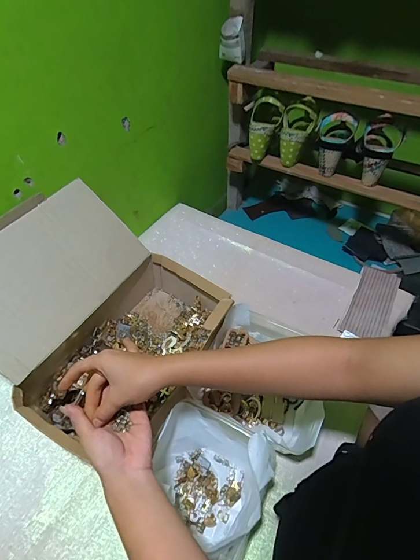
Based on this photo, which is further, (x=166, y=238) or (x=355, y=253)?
(x=355, y=253)

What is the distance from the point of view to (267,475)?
421mm

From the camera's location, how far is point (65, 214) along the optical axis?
57.1 centimetres

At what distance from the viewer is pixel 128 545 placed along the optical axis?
12.14 inches

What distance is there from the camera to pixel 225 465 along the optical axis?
1.620ft

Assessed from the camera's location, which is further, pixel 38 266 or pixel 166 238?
pixel 166 238

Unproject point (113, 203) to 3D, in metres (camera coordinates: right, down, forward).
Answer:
(-0.215, -0.170, 0.727)

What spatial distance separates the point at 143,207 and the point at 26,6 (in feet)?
1.409

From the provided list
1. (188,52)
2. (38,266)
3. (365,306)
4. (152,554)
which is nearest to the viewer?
(152,554)

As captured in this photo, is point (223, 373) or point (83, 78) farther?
point (83, 78)

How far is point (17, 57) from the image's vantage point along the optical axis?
1.463 feet

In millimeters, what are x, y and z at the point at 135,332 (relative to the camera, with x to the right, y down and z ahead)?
(-146, 102, 637)

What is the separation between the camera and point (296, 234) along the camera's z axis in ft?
3.529

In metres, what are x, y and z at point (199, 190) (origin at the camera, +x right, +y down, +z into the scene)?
(-0.034, -0.303, 1.098)

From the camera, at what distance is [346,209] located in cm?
112.4

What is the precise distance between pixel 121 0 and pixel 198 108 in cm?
36.3

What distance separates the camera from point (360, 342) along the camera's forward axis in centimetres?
34.9

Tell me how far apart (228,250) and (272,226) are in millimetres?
362

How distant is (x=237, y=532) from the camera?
1.257ft

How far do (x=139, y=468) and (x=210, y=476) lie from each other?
0.179m

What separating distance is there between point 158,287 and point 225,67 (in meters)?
0.581

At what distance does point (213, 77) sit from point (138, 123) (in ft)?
0.995

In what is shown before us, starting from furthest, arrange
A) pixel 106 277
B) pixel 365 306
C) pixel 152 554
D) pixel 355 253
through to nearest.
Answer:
pixel 355 253 > pixel 365 306 > pixel 106 277 > pixel 152 554
